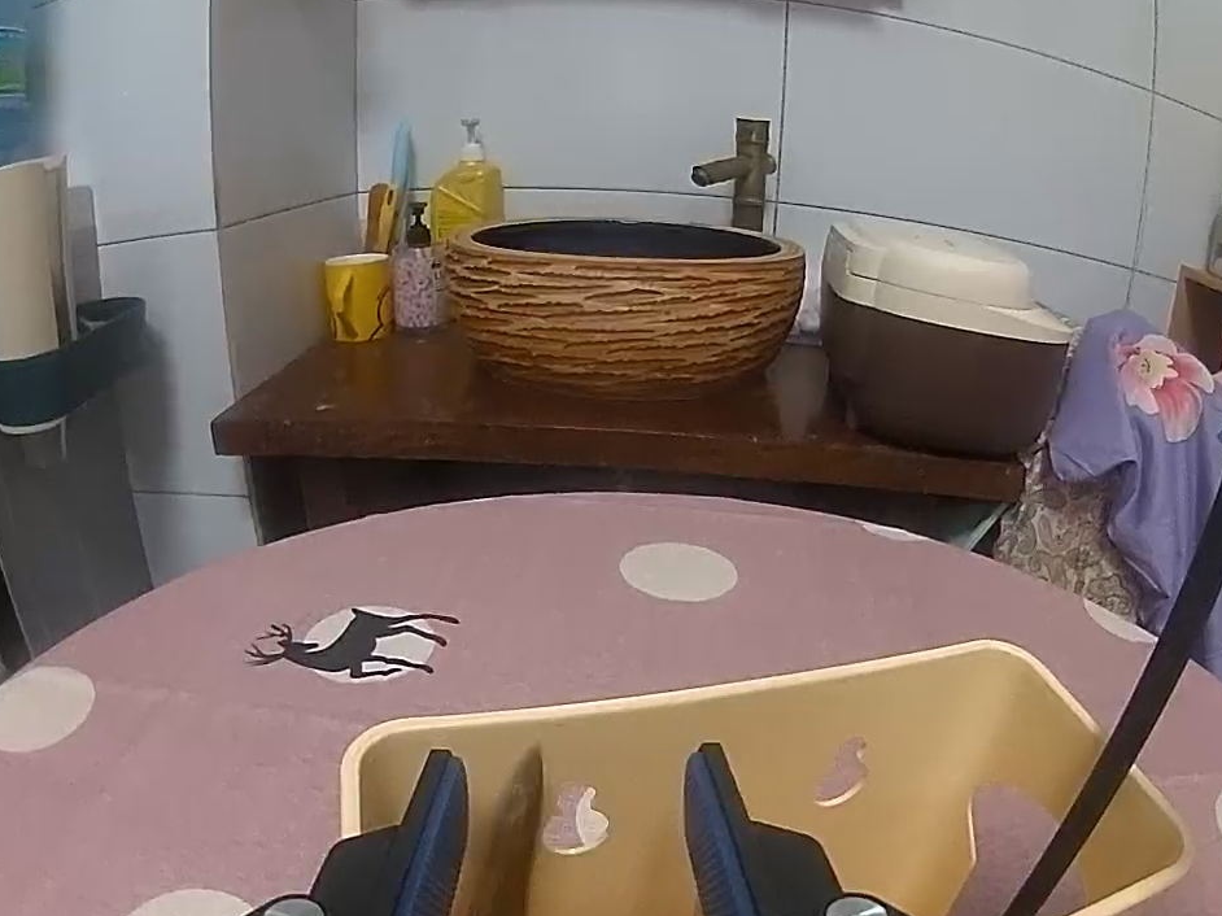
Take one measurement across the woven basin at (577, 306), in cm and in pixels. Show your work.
Actual size: about 33.7 cm
Edge pixels: (452, 301), (794, 315)
Size in the image = sqrt((794 - 452)^2 + (315 - 301)^2) = 342 px
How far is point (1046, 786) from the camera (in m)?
0.146
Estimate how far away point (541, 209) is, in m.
1.025
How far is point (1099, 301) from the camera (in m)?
0.993
